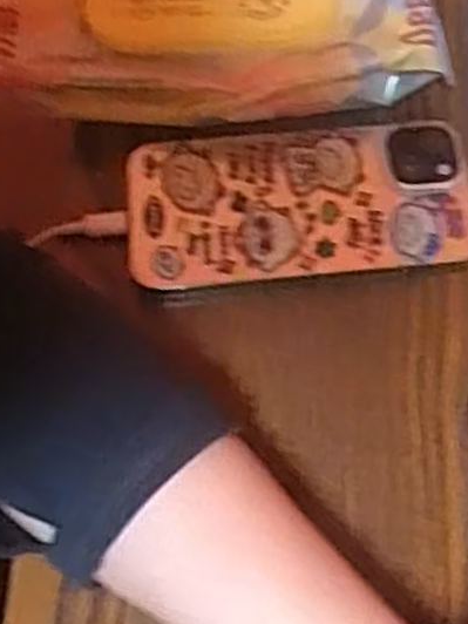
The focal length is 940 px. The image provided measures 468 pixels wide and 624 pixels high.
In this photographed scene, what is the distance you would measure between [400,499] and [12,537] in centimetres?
14.3

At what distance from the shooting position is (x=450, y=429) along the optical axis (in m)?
0.37

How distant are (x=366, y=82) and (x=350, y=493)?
18.2 cm

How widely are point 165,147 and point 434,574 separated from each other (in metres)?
0.21

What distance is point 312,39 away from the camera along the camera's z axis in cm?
41.2

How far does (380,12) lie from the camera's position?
0.42 m

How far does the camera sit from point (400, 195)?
1.340 feet

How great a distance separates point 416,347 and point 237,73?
14.3 cm

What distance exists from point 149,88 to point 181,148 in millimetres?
30

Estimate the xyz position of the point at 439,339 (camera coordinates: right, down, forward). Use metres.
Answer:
(0.086, 0.012, 0.388)

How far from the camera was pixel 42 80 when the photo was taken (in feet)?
1.36

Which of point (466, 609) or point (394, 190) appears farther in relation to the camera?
point (394, 190)

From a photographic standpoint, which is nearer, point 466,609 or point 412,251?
point 466,609

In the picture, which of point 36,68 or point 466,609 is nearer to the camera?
point 466,609

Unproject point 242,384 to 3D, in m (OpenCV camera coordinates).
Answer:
(0.004, 0.029, 0.383)

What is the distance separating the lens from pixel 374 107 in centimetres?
43.1

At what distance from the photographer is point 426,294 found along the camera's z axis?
395 mm

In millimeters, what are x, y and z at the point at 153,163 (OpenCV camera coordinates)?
(-35, -66, 416)

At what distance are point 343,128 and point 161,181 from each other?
0.281ft

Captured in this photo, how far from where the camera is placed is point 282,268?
15.53 inches

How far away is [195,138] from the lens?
420 millimetres
